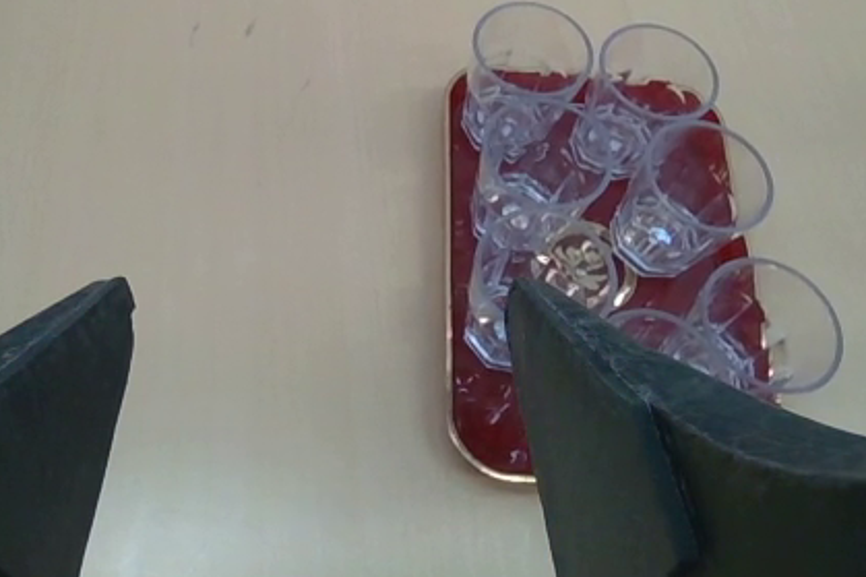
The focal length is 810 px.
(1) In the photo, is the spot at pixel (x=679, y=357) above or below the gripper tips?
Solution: The spot at pixel (x=679, y=357) appears below the gripper tips in the photo.
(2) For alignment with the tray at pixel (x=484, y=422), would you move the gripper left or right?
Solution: The answer is right.
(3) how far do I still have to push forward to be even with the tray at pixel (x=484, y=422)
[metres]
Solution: Close to 0.079 m.
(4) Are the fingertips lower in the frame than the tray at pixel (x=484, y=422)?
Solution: No.
